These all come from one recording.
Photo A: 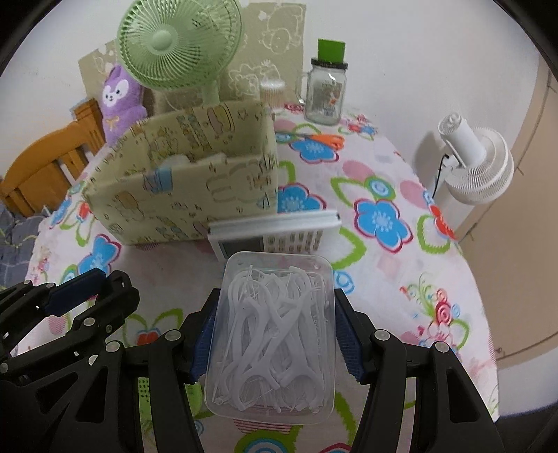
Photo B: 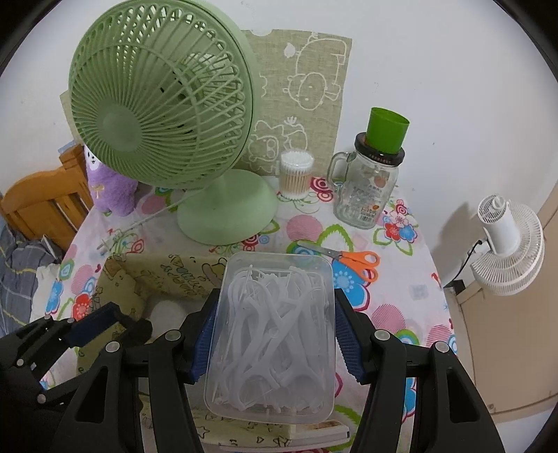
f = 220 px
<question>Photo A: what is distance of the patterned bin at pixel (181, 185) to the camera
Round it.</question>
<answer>0.15 metres.</answer>
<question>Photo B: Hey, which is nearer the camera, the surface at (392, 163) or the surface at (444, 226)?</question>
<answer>The surface at (392, 163).</answer>
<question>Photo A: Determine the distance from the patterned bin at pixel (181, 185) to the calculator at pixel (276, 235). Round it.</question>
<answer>0.09 metres.</answer>
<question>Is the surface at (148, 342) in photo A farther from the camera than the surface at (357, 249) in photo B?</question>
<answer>Nope.</answer>
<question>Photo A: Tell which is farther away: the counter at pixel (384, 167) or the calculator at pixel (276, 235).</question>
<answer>The counter.</answer>
